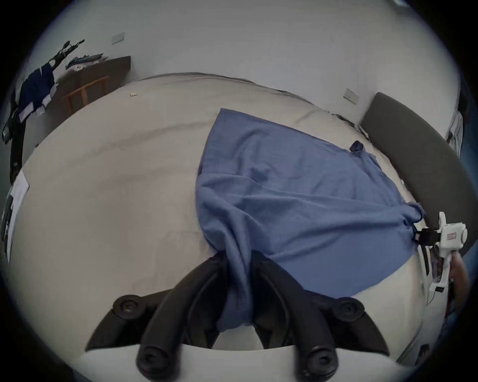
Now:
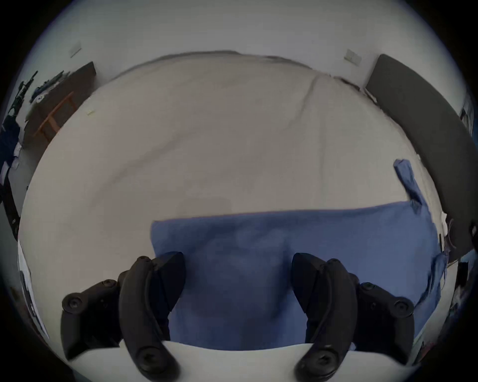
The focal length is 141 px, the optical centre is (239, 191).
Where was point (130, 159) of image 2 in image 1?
[188, 124]
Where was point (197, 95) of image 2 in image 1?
[227, 107]
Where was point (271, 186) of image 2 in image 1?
[266, 149]
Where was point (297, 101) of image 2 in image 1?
[290, 122]
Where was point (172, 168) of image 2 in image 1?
[216, 133]
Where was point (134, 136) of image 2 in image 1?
[189, 116]
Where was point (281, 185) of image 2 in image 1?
[271, 150]
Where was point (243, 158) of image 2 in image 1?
[252, 137]
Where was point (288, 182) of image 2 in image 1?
[275, 150]
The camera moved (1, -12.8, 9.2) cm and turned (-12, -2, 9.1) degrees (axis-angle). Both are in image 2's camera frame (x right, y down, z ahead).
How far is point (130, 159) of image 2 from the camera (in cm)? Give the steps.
In image 1: (188, 124)
Lens distortion: too large to triangulate
Estimated depth ≈ 13.0 cm
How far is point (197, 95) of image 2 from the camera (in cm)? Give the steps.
In image 1: (227, 107)
Lens distortion: too large to triangulate
Estimated depth ≈ 20.9 cm
